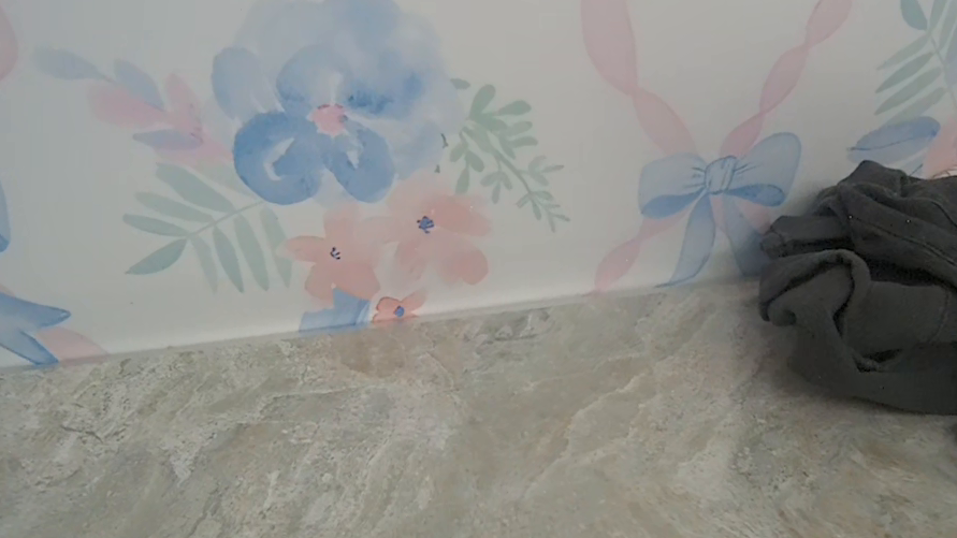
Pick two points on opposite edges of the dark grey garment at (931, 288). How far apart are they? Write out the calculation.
Physical span: about 15.5 cm
Edges: (920, 411), (941, 178)
Apparent span = sqrt((941 - 920)^2 + (411 - 178)^2) = 234 px
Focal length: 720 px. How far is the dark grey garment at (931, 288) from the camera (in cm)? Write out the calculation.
Depth = focal length * physical span / apparent span = 720 * 15.5 / 234 = 47.7 cm
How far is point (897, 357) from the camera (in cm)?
43.2
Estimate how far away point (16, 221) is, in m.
0.450
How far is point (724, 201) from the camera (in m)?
0.594
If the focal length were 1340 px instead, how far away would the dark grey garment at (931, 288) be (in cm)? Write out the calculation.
Depth = focal length * physical span / apparent span = 1340 * 15.5 / 234 = 88.8 cm
